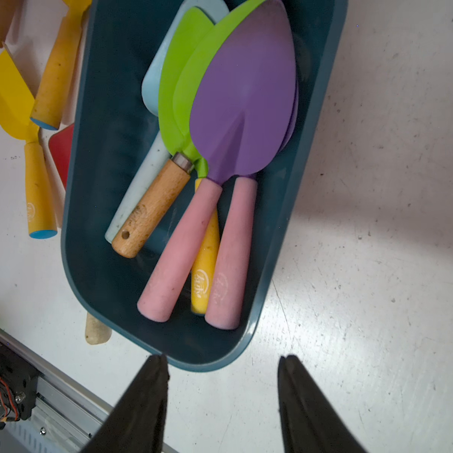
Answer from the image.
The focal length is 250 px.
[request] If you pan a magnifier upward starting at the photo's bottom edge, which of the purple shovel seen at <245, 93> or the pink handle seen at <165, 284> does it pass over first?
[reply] the pink handle
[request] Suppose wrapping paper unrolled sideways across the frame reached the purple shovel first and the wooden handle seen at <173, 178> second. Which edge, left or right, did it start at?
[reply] right
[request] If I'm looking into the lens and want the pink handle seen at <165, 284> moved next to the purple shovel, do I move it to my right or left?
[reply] left
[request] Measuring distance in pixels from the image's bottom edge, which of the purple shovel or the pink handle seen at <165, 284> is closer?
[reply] the pink handle
